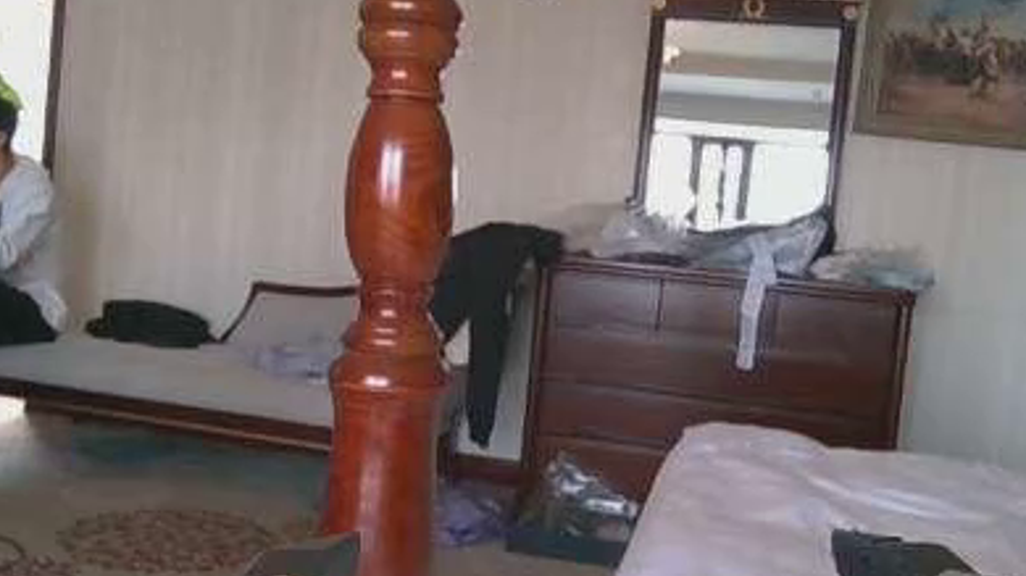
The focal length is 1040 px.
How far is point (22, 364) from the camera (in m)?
3.441
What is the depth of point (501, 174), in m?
3.884
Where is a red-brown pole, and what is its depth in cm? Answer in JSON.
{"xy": [390, 377], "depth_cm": 74.7}
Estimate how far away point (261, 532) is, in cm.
301.7
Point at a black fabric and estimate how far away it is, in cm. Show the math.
Pixel: (156, 324)
Edge pixels: (100, 316), (209, 331)
Size in pixels = sqrt((209 - 100)^2 + (331 - 316)^2) = 110 px
Actual size: about 41.0 cm
Distance from the camera = focal length * actual size / size in pixels = 1040 * 41.0 / 110 = 387.6 cm
